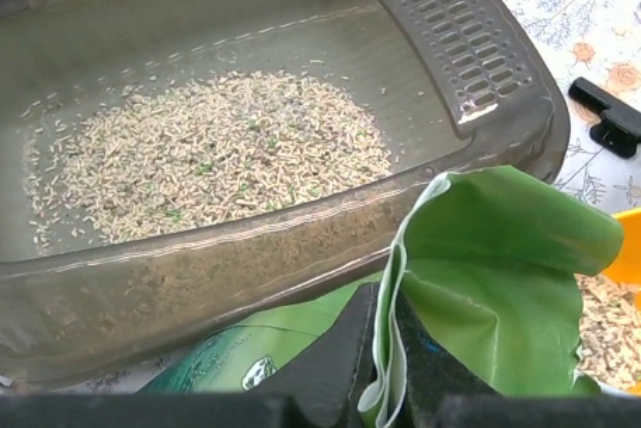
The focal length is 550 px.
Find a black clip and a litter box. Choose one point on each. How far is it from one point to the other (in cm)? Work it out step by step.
Black clip: at (626, 126), depth ≈ 39.0 cm
Litter box: at (101, 31), depth ≈ 37.9 cm
Offset across the image ≈ 37.4 cm
Depth offset = 39.0 − 37.9 = 1.1 cm
Distance = √(offset across the image² + depth offset²) = √(37.4² + 1.1²) = 37.4 cm
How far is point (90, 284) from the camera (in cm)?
22.4
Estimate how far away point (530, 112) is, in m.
0.297
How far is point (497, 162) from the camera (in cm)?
28.2
